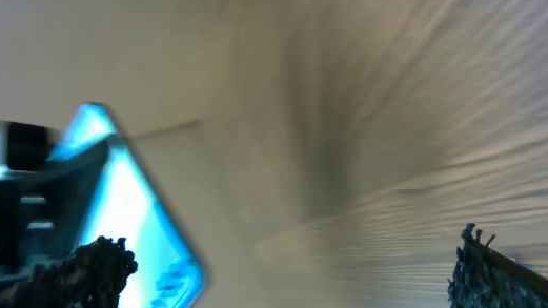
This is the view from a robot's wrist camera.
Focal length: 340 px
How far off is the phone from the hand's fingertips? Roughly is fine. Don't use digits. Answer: One hundred fifty-four millimetres.
